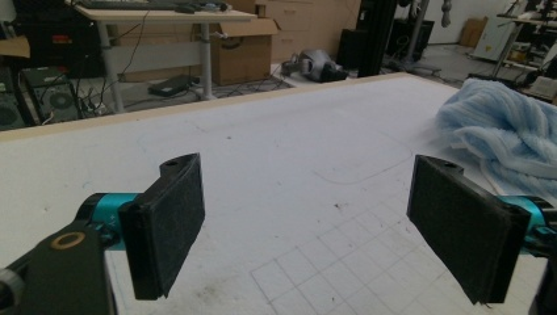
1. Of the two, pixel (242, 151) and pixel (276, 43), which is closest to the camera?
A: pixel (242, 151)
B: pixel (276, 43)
A
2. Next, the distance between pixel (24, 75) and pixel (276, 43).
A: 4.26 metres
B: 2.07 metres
B
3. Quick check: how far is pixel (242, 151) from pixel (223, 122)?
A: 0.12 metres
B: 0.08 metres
B
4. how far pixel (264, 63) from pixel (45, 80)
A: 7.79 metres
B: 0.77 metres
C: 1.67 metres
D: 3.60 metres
C
